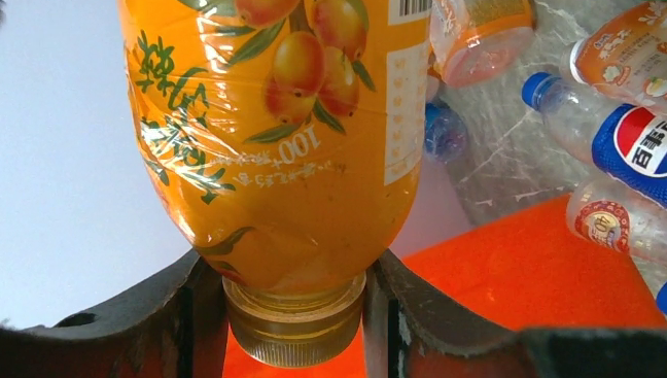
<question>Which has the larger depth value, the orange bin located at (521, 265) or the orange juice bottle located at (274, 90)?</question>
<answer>The orange bin.</answer>
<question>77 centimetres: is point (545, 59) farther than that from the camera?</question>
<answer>No.</answer>
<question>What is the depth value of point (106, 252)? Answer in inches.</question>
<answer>About 25.2 inches.</answer>
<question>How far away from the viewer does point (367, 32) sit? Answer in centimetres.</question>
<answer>About 7.6 centimetres.</answer>
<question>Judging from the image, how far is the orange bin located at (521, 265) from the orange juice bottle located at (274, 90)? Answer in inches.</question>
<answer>About 14.1 inches.</answer>
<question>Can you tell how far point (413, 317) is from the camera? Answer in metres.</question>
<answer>About 0.078 metres.</answer>
